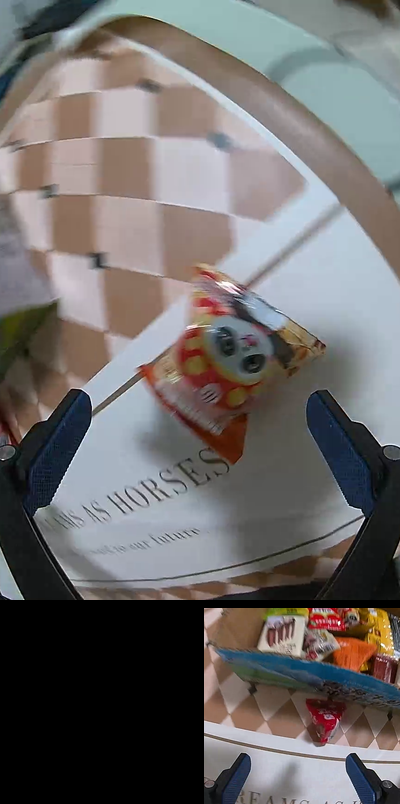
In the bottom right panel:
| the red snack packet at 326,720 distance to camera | 170 mm |
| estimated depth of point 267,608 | 200 mm |
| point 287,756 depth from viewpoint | 198 mm |
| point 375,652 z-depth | 199 mm |
